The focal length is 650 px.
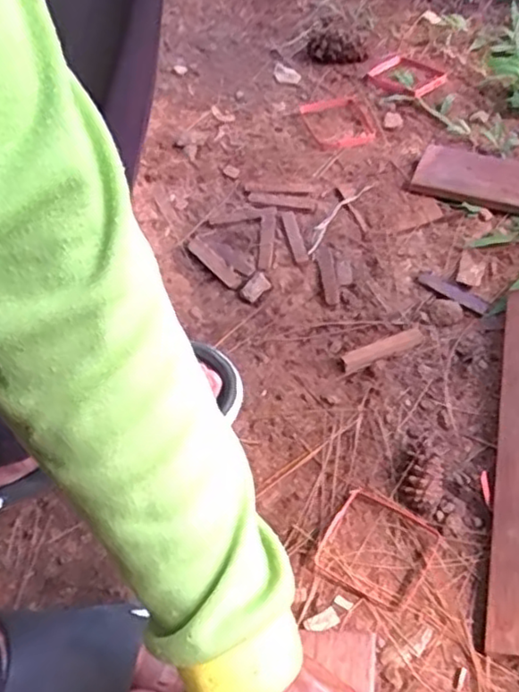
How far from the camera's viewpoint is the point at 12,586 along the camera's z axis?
470mm

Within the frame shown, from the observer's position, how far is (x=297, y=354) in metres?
0.56

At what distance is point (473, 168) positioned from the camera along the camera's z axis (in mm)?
648

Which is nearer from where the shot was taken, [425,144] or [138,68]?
[138,68]

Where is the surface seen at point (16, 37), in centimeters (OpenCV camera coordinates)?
(-7.6, -9.7, 22.7)

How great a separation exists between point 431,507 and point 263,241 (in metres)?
0.30

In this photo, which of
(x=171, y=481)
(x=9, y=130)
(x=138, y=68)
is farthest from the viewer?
(x=138, y=68)

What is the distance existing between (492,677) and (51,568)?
1.024 feet

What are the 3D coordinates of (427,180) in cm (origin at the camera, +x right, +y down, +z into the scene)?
(16.7, -16.3, 64.4)

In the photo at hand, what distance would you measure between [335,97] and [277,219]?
20.4cm

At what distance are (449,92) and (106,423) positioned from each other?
2.137 feet

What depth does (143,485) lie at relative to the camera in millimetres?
256

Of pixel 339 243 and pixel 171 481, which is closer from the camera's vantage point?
pixel 171 481

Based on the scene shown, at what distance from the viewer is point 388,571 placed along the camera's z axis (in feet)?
1.44

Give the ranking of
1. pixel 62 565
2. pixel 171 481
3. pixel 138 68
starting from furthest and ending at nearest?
pixel 62 565 → pixel 138 68 → pixel 171 481

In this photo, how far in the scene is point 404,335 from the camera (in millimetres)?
545

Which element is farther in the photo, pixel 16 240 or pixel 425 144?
pixel 425 144

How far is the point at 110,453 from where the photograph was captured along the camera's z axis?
0.25 m

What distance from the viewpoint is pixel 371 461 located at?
19.13 inches

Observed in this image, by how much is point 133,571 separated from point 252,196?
0.47 metres

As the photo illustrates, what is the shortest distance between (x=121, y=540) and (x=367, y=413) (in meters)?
0.29

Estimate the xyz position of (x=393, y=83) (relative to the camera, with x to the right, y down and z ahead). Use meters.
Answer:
(0.155, -0.298, 0.756)

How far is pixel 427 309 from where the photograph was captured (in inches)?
22.28
